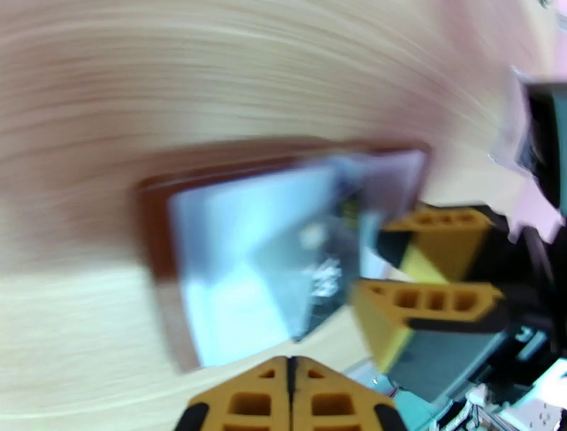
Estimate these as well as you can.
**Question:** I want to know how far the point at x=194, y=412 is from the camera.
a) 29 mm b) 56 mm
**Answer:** b

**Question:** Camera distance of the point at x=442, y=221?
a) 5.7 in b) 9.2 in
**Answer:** a

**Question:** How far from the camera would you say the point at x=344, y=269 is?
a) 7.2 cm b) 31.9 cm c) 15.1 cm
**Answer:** c

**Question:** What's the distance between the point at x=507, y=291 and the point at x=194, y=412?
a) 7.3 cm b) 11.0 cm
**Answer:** b

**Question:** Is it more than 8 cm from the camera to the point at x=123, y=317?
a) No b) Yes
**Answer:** b

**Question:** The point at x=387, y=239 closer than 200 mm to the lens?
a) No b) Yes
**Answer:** b

